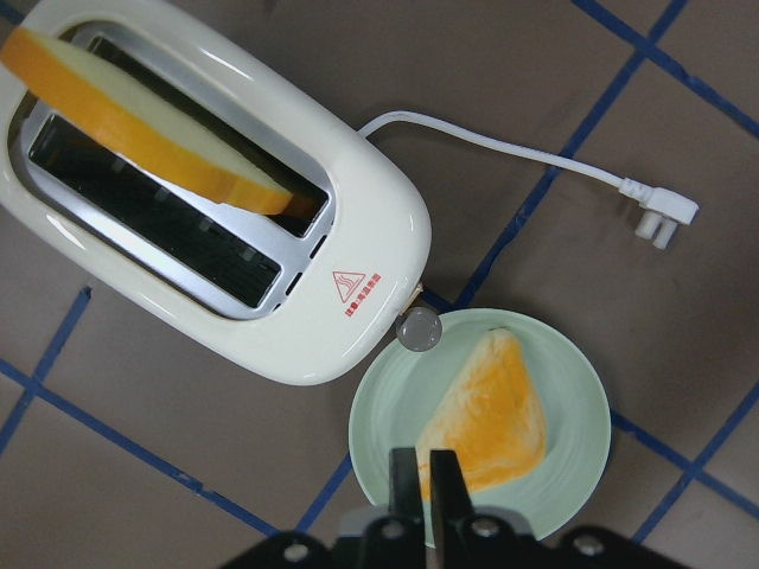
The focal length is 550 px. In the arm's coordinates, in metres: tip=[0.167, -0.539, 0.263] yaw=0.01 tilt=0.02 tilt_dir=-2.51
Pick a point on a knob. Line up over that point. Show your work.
Knob: at (418, 331)
Spot straight below the gripper: (402, 324)
Error right in the picture: about 0.005 m
Error up in the picture: about 0.021 m
Picture right, in the arm's axes = (cos(yaw), sin(yaw)) = (cos(0.01), sin(0.01)) = (1.000, 0.010)
Picture up, in the arm's axes = (-sin(yaw), cos(yaw)) = (-0.010, 1.000)
Move = error right * picture right + error up * picture up = 0.005 * (1.000, 0.010) + 0.021 * (-0.010, 1.000) = (0.005, 0.021) m
New position = tip + move = (0.167, -0.539) + (0.005, 0.021) = (0.172, -0.518) m
Length of the move = sqrt(0.005^2 + 0.021^2) = 0.022 m
Already lined up (within 0.02 m)? 0.022 >= 0.02, so no
